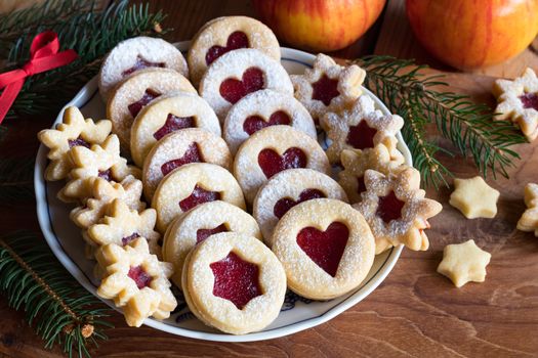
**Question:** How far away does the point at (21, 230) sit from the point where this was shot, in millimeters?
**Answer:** about 675 mm

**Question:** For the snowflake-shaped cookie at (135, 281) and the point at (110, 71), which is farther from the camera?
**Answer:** the point at (110, 71)

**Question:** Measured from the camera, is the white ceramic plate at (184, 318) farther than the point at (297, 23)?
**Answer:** no

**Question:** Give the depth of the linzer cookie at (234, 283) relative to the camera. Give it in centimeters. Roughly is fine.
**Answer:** about 60 cm

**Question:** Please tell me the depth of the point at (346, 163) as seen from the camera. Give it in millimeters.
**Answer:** about 653 mm

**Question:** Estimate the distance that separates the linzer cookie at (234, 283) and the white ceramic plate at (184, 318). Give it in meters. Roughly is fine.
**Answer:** about 0.04 m

